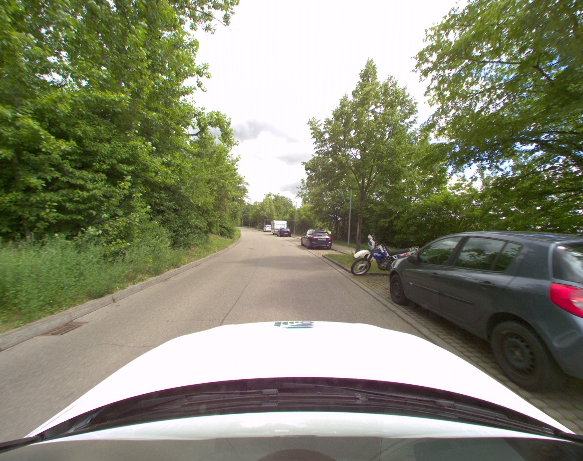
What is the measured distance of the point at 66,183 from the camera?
558 cm

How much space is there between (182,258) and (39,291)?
4881 millimetres

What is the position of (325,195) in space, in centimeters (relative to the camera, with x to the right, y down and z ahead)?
(421, -437, 3053)

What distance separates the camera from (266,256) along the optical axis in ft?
45.1

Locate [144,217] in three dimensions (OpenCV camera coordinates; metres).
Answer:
(-4.10, -0.35, 6.79)

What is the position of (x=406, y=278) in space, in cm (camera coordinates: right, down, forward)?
(207, 85, 443)

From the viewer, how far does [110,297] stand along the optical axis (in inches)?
201

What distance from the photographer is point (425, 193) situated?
15848mm

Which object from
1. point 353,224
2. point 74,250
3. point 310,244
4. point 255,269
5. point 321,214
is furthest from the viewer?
point 321,214

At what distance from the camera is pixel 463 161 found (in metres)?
7.42

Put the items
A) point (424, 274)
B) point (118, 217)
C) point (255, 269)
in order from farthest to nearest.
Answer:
1. point (255, 269)
2. point (118, 217)
3. point (424, 274)

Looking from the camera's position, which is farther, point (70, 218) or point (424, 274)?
point (70, 218)

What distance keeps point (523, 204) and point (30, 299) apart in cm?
1350

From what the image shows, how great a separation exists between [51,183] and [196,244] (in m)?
6.52

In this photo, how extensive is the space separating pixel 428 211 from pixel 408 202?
13.1 feet

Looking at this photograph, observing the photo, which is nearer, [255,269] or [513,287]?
[513,287]

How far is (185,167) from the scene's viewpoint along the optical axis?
28.0 ft

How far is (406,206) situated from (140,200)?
1488 cm

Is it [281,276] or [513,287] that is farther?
[281,276]

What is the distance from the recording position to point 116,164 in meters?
6.11

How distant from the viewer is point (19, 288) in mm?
3904

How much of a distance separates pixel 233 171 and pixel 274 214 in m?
50.5

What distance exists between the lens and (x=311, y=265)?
10.3 meters
